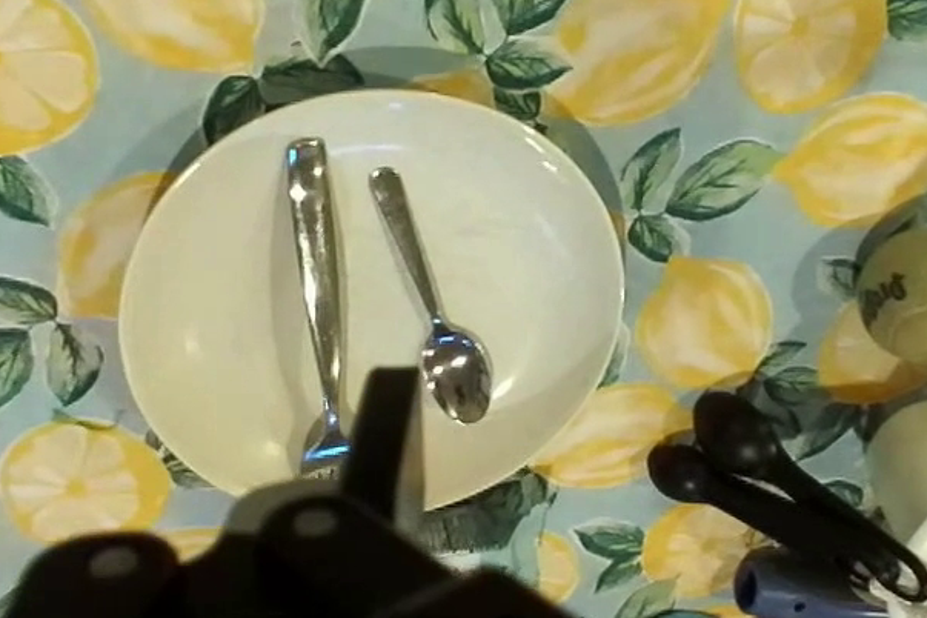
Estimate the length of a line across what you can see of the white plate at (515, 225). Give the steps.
Real span ~ 21.4 cm
Opposite edges: (125, 277), (621, 313)
Span in pixels = sqrt((621 - 125)**2 + (313 - 277)**2) = 497 px
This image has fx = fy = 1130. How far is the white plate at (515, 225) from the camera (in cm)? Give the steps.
Distance = focal length * real span / span in pixels = 1130 * 21.4 / 497 = 48.7 cm
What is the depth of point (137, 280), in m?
0.45
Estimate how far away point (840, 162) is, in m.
0.54
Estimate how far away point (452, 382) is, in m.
0.52
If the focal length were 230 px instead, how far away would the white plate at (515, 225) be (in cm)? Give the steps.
Distance = focal length * real span / span in pixels = 230 * 21.4 / 497 = 9.9 cm
